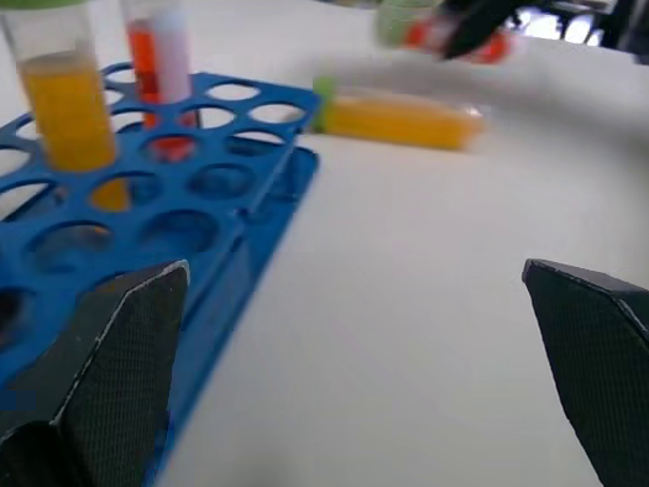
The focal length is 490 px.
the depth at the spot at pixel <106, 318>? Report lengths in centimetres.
7 centimetres
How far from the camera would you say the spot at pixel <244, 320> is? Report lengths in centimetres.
21 centimetres
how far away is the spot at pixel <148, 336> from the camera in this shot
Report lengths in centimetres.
8 centimetres
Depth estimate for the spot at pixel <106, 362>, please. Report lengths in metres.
0.07 metres
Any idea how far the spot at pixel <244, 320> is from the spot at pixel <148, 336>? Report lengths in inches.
5 inches
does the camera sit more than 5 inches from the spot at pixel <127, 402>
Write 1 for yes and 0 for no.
0
